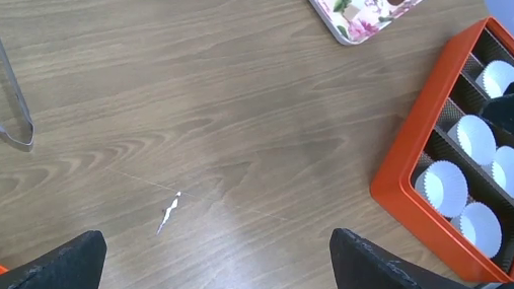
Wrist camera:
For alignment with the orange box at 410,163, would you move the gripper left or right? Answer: Right
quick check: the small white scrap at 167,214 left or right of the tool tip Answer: Left
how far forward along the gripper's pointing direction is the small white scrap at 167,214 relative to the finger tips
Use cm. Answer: 15.3 centimetres
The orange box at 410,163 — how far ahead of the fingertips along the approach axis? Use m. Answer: 0.232 metres
